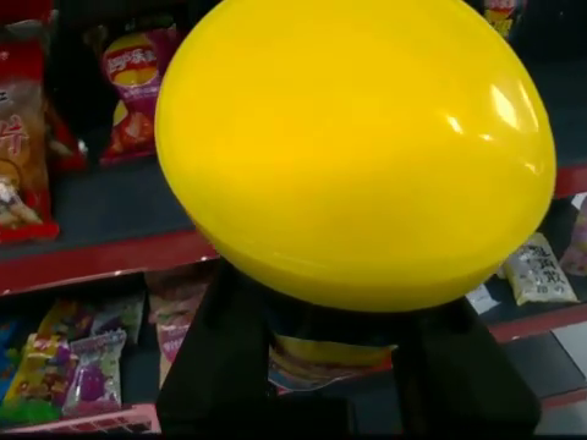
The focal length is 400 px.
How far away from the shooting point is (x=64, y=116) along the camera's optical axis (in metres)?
0.590

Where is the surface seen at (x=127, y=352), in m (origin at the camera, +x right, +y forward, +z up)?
(-0.329, 0.785, -0.264)

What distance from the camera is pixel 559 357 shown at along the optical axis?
1152 mm

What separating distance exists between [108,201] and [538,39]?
2.562 feet

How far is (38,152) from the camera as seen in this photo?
1.645ft

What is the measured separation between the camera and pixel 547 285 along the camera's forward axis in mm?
854

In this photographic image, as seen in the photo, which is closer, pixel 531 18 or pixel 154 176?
pixel 154 176

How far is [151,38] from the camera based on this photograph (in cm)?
54.7

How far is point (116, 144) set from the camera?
0.563m

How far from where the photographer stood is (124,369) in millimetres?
763

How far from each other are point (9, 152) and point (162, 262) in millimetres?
227

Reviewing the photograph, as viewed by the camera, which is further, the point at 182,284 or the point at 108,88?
the point at 182,284

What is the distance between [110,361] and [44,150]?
1.399 feet

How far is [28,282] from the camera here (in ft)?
1.487

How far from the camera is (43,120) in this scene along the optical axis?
52.4 cm

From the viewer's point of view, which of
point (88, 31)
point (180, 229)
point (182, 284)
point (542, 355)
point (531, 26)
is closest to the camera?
point (180, 229)

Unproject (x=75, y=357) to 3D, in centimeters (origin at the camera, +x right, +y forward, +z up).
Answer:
(-42.0, 75.9, -26.5)

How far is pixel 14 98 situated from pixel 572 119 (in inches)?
30.33

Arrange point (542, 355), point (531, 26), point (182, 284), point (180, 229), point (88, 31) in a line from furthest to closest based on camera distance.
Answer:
point (542, 355) → point (182, 284) → point (531, 26) → point (88, 31) → point (180, 229)

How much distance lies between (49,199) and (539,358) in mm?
1289

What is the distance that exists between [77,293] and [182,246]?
0.570 m

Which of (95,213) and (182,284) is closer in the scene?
(95,213)

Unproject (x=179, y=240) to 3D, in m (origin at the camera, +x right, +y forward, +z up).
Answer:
(-0.131, 0.458, -0.024)
